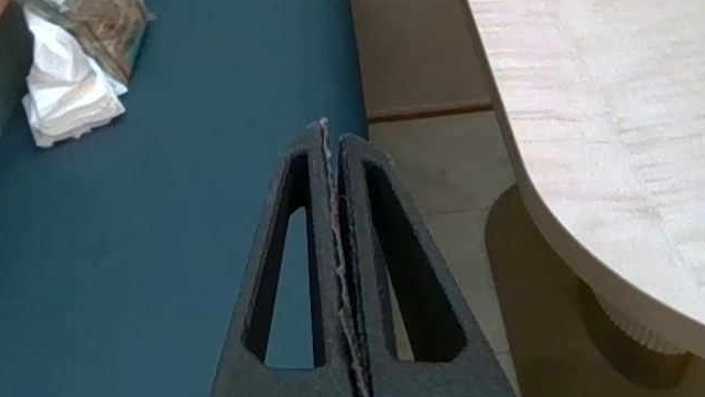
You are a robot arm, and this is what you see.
camera to the spot at pixel (209, 310) distance pls
Answer in centimeters.
78.6 centimeters
Find which of the spot at pixel (125, 266) and the spot at pixel (633, 371) lies farther from the camera.
the spot at pixel (633, 371)
Let me know the depth of the spot at pixel (74, 213). Answer in centimeters.
92.8 centimeters
Next, the distance between the spot at pixel (209, 310) and the spot at pixel (561, 383). Answer in centimeters.
66.5 centimeters
